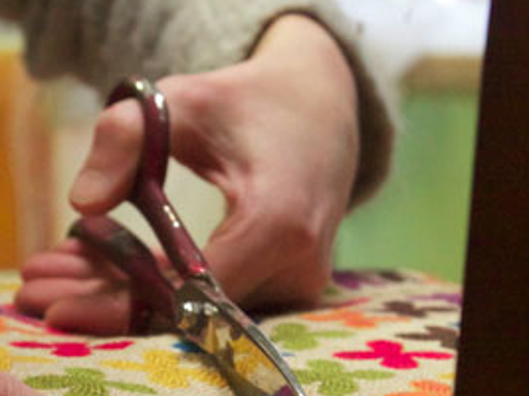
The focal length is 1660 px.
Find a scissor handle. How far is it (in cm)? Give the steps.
Pixel: (157, 177)
Opposite edges: (133, 78), (185, 278)
Size in pixels = √((185 − 133)² + (278 − 78)²) = 207 px
Real size ≈ 7.7 cm
Depth = focal length × real size ÷ size in pixels = 1660 × 7.7 ÷ 207 = 61.7 cm
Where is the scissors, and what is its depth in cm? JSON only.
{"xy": [193, 272], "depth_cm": 57.5}
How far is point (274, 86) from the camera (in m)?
0.67
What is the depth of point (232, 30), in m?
0.73
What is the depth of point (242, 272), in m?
0.63
